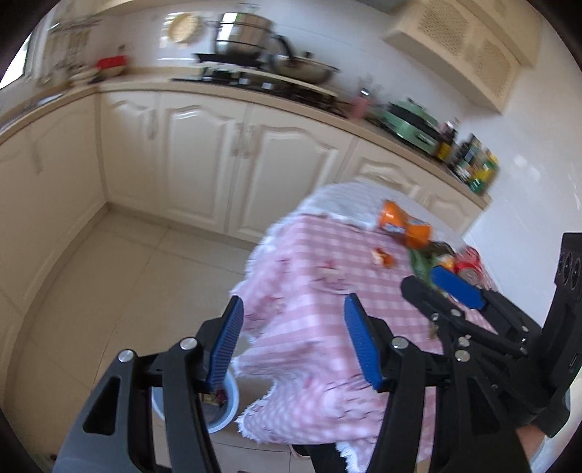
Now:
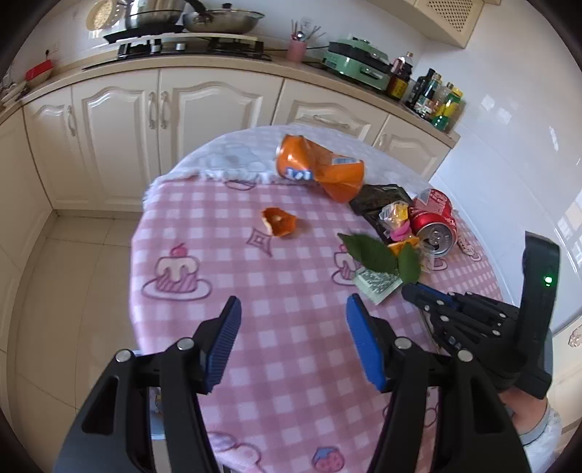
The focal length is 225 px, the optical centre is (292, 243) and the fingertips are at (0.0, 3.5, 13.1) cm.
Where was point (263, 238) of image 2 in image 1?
[376, 266]
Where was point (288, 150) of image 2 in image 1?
[387, 210]
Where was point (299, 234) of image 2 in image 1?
[393, 266]
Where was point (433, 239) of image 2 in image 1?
[468, 280]
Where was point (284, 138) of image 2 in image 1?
[383, 201]
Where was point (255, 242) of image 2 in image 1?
[372, 268]
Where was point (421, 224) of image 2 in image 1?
[460, 270]
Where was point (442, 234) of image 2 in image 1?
[474, 278]
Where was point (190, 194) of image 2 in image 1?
[325, 227]
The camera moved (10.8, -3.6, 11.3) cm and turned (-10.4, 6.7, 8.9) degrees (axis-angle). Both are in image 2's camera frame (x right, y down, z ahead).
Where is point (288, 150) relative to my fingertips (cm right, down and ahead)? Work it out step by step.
Match in image 1: (387, 210)
Lens distortion: too large to triangulate
Estimated depth ≈ 22.9 cm
Right of the camera ≈ -0.5 cm
Down from the camera ≈ -10.1 cm
From the fingertips = (right, down, depth) - fingertips = (-0.5, -10.1, 22.9) - (0.0, 3.5, 13.1) = (-0.5, -13.6, 9.8) cm
Between the fingers? no
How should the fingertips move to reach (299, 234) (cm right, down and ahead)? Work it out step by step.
Match in image 1: (393, 266)
Lens distortion: too large to triangulate
Estimated depth ≈ 22.2 cm
Right of the camera = (x - centre x) * depth / focal length = (299 - 292) * 22.2 / 225 = 0.7 cm
Down from the camera = (y - centre y) * depth / focal length = (234 - 243) * 22.2 / 225 = -0.9 cm
From the fingertips = (right, down, depth) - fingertips = (0.7, -0.9, 22.2) - (0.0, 3.5, 13.1) = (0.7, -4.4, 9.1) cm
Between the fingers? no
